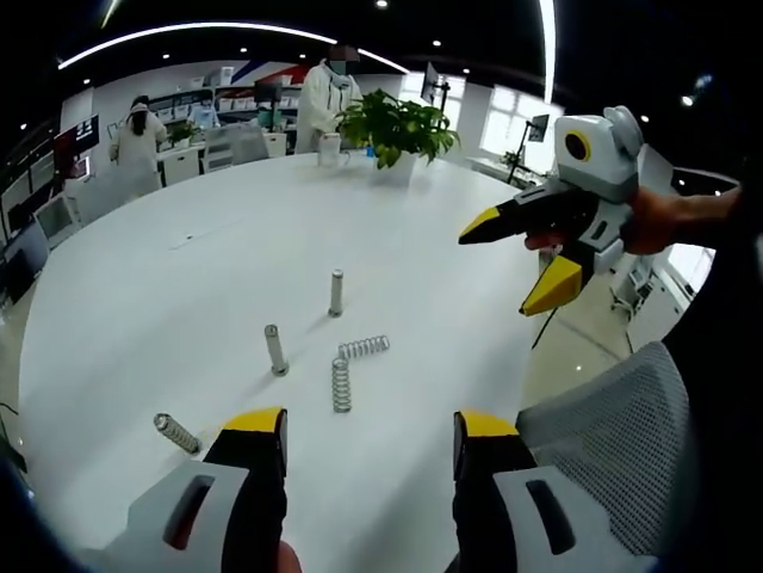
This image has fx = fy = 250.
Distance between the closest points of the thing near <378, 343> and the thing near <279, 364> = 5.4 cm
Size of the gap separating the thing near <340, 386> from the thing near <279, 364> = 4.4 cm
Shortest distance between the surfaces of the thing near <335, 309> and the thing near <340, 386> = 6.2 cm
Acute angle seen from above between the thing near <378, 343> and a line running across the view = 23 deg
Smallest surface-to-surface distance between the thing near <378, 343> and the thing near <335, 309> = 4.7 cm
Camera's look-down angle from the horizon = 37 deg
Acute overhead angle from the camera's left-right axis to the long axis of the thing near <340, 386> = 82 deg
